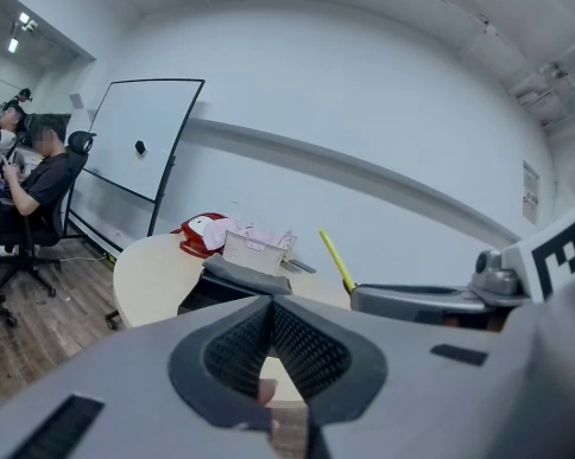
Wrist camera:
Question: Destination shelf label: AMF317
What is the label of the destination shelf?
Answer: AMF317

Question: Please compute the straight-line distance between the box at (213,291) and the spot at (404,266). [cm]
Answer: Approx. 125.7 cm

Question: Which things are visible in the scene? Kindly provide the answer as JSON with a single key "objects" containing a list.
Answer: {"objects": ["whiteboard", "table", "basket", "office chair", "seated person", "gripper", "yellow stick-like object", "wall", "wooden-looking floor"]}

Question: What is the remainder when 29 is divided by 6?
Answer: The remainder is 5.

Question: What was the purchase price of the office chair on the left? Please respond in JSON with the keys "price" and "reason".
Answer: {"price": null, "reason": "The price cannot be determined from the photo."}

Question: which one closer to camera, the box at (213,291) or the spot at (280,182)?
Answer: The box at (213,291)

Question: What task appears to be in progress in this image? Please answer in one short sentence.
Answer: A gripper appears to be positioned at a table that holds several objects, although the exact task is unclear.

